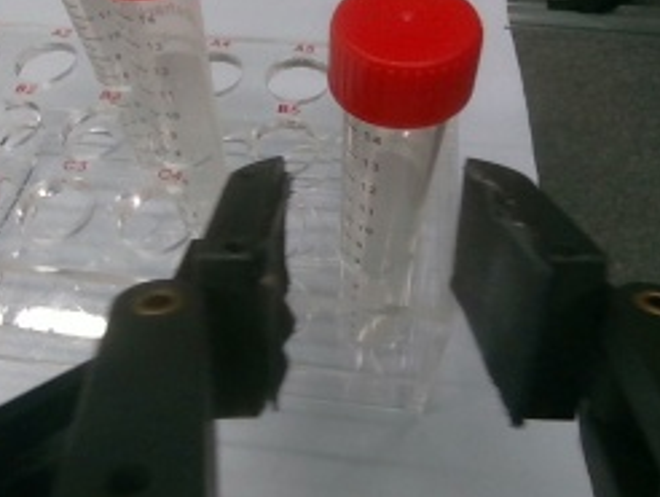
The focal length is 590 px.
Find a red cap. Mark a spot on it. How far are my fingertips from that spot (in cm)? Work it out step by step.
Where the fingertips would meet: pixel (361, 210), depth ≈ 11.2 cm
Red cap: pixel (406, 47), depth ≈ 7.6 cm
Ahead = object depth - fingertip depth = 7.6 - 11.2 = -3.6 cm
Right of the fingertips ≈ 0.3 cm
Down from the fingertips ≈ -2.3 cm
Total distance = sqrt(ahead^2 + right^2 + down^2) = sqrt((-3.6)^2 + 0.3^2 + (-2.3)^2) = 4.3 cm
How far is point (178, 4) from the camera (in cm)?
10.5
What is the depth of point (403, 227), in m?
0.11
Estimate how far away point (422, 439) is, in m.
0.17
